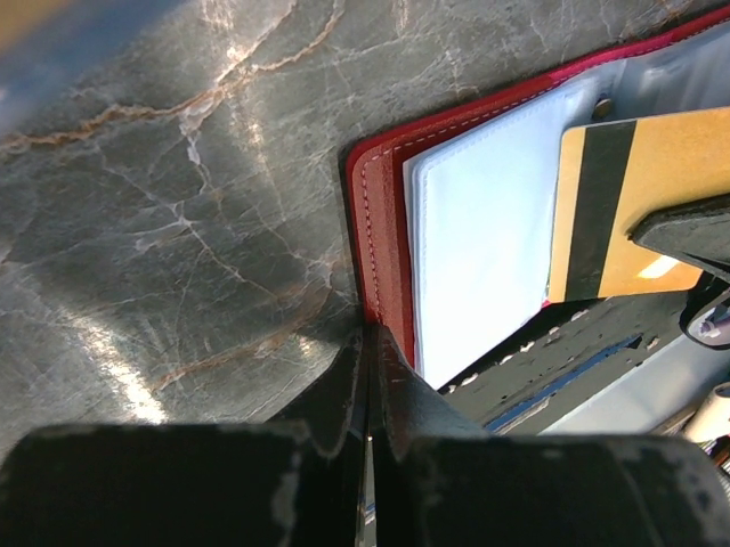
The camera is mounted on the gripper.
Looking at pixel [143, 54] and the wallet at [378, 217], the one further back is the wallet at [378, 217].
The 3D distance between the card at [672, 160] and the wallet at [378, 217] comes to 8.7 cm.
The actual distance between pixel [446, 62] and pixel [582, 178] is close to 6.2 cm.
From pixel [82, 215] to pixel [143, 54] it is 3.0 cm.
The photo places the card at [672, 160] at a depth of 13.6 cm.
